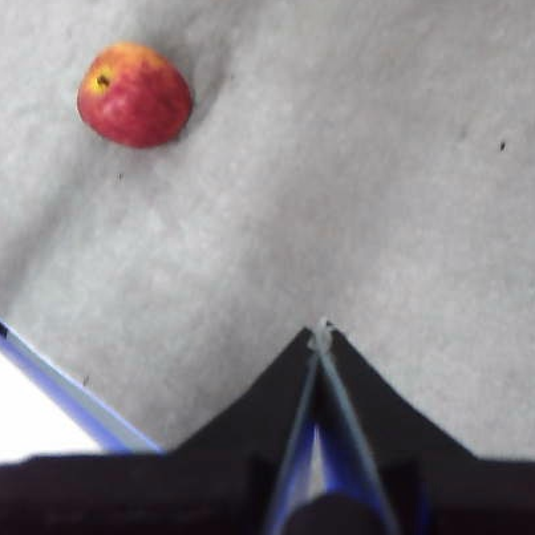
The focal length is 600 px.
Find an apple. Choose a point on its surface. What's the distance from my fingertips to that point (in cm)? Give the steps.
Where the fingertips would meet: at (325, 340), depth ≈ 13.4 cm
Apple: at (134, 100), depth ≈ 41.2 cm
Ahead = object depth − fingertip depth = 41.2 − 13.4 = 27.8 cm
Right of the fingertips ≈ -13.1 cm
Down from the fingertips ≈ -11.2 cm
Total distance = √(ahead² + right² + down²) = √(27.8² + (-13.1)² + (-11.2)²) = 32.7 cm
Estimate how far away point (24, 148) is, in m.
0.554
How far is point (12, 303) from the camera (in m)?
0.501
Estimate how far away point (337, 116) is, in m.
0.393
